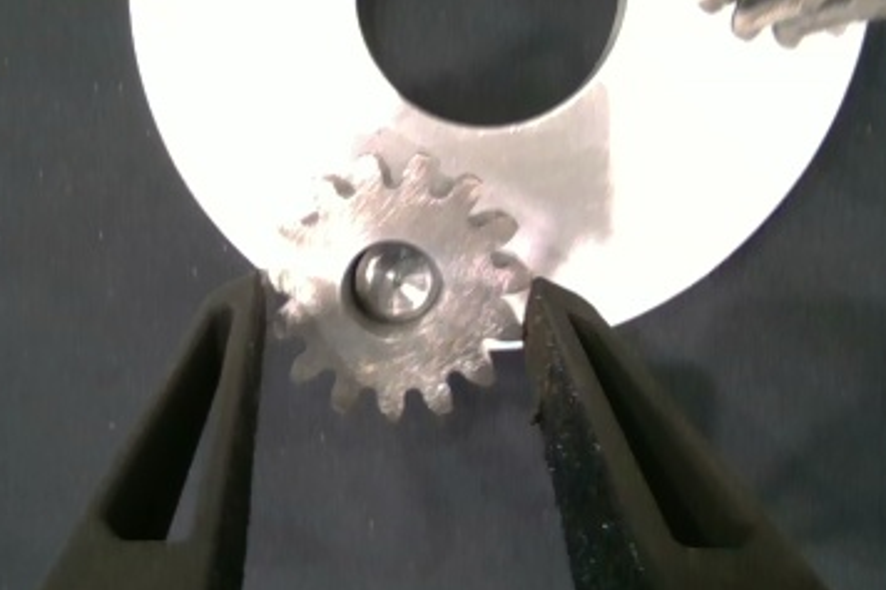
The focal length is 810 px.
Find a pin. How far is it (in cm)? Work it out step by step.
Position in the image: (396, 275)
Edges: (349, 283), (441, 283)
Apparent size = 441 − 349 = 92 px
Physical size ≈ 1.4 cm
Distance = focal length × physical size ÷ apparent size = 810 × 1.4 ÷ 92 = 12.3 cm
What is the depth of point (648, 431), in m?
0.095
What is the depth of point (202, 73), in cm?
15.4
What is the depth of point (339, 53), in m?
0.152
